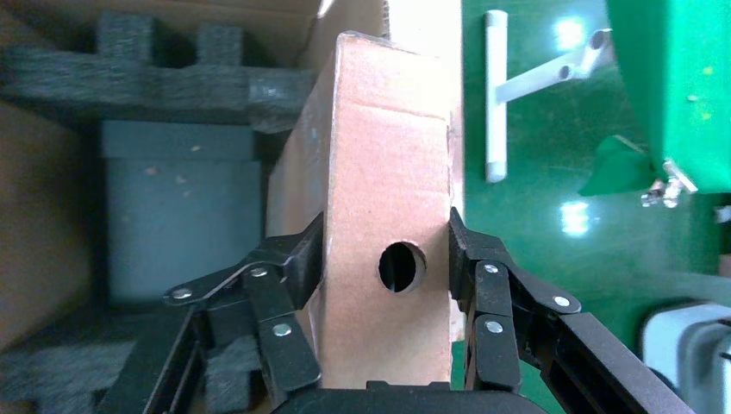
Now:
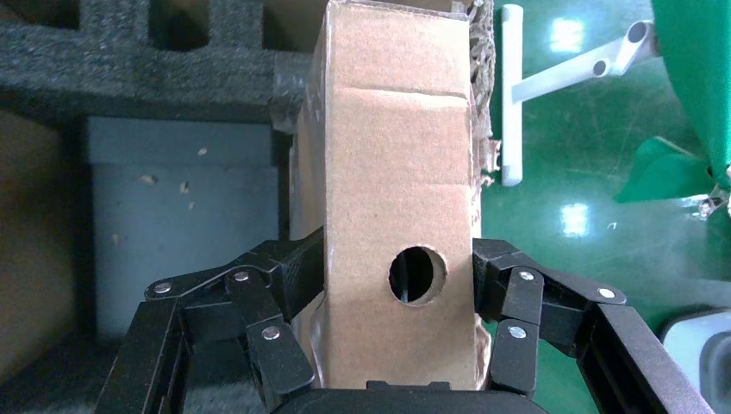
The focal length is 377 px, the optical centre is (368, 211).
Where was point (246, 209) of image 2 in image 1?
[233, 197]
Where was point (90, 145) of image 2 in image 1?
[103, 143]
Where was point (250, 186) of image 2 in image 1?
[237, 178]
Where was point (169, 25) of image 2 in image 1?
[166, 46]
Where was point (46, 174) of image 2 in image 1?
[68, 167]
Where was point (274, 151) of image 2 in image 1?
[255, 148]
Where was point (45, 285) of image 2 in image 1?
[67, 258]
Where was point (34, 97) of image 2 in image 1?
[62, 106]
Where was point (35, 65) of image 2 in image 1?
[63, 82]
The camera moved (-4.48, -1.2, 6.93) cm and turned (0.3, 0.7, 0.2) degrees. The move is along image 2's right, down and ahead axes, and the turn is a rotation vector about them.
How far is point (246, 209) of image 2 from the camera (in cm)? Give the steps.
In image 1: (233, 197)
Lens distortion: small
With the camera's turn undone = (233, 197) rotated by (-0.3, -0.7, -0.2) degrees = (228, 199)
Disparity in x = 228 - 246 = -18 px
Pixels from centre = 228 - 368 = -140 px
Depth = (focal length × move right - pixels from centre × move ahead) / disparity = (377 × (-4.48) - (-140) × 6.93) / (-18) = (-1688.96 - (-970.2)) / (-18) = -718.76 / (-18) = 39.9 cm
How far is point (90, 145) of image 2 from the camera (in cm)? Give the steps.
In image 1: (103, 143)
Lens distortion: small
With the camera's turn undone = (103, 143) rotated by (-0.3, -0.7, -0.2) degrees = (96, 145)
Disparity in x = 96 - 90 = 6 px, too small to triangulate
Depth ≈ 34.1 cm
